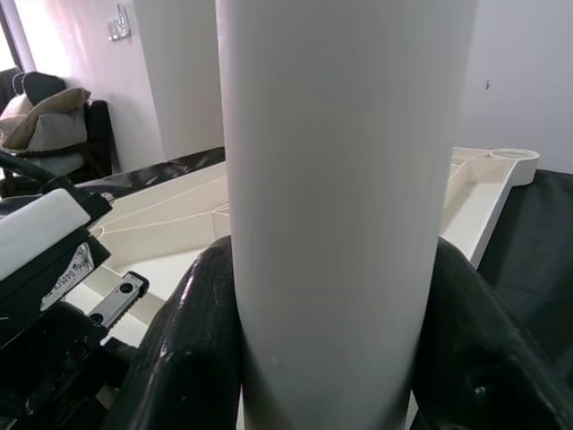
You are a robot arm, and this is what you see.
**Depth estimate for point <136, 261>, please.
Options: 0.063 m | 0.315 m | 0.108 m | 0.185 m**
0.315 m

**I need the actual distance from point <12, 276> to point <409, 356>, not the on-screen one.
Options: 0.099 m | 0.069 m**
0.099 m

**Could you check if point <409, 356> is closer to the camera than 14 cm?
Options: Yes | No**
Yes

